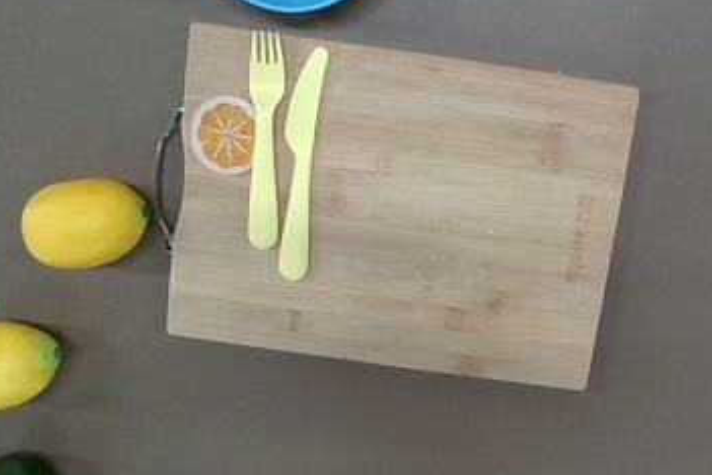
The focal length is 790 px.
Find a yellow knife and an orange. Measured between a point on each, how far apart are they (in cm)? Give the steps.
Yellow knife: at (301, 124), depth ≈ 57.5 cm
Orange: at (224, 130), depth ≈ 57.5 cm
Offset in the image plane ≈ 5.7 cm
Depth offset = 57.5 - 57.5 = 0.0 cm
Distance = √(offset in the image plane² + depth offset²) = √(5.7² + 0.0²) = 5.7 cm
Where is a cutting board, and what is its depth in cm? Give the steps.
Location: (467, 179)
Edge pixels: (185, 177), (611, 241)
Span in the image = √((611 - 185)² + (241 - 177)²) = 431 px
Actual span ≈ 32.2 cm
Depth = focal length · actual span / span in the image = 790 · 32.2 / 431 = 59.0 cm
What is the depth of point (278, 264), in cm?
59.6
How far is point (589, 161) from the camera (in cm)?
58.6
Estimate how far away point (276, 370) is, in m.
0.623
